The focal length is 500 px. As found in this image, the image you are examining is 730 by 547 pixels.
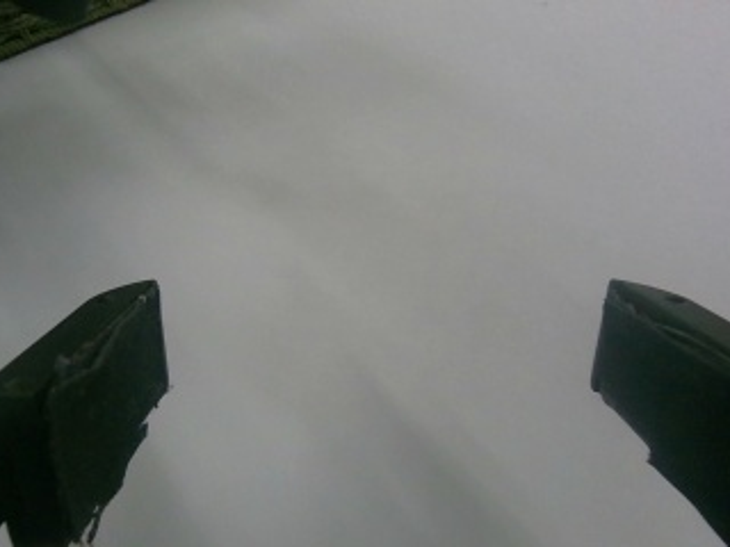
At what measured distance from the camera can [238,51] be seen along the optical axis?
0.936ft

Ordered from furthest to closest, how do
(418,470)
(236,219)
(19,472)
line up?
1. (236,219)
2. (418,470)
3. (19,472)

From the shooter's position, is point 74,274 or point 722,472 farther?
point 74,274

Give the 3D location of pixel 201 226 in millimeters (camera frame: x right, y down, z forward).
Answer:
(-72, -21, 215)

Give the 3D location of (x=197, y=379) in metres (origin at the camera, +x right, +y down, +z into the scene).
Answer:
(-0.061, 0.039, 0.176)

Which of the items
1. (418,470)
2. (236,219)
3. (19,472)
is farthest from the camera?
(236,219)

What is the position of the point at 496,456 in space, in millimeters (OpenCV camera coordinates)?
(41, 59, 160)

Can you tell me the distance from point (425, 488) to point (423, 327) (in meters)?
0.057

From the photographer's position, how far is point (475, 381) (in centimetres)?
17.4

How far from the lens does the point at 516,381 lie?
0.174 m

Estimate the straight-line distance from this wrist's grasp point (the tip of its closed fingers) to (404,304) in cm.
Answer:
8.1

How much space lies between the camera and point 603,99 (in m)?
0.255

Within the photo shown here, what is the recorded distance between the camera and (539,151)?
236 millimetres

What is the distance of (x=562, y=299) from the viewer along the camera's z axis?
192 mm

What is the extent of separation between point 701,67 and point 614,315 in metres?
0.251

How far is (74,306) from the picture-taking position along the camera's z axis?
192 millimetres

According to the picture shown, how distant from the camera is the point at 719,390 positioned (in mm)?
70

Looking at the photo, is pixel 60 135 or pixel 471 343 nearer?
pixel 471 343

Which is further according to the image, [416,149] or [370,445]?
[416,149]

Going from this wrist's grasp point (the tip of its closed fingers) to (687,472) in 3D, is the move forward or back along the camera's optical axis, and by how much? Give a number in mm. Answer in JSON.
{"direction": "back", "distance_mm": 37}

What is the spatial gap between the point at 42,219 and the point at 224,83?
119mm

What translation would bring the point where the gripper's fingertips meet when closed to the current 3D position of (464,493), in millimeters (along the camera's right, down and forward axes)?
(28, 59, 41)

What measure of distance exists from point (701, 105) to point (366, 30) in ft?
0.593

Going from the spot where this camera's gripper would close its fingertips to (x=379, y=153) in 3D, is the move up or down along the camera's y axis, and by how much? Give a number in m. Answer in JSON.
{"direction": "up", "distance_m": 0.066}

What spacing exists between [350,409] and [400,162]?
0.393ft

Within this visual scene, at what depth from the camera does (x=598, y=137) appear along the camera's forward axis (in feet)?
0.787

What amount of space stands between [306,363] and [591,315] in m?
0.107
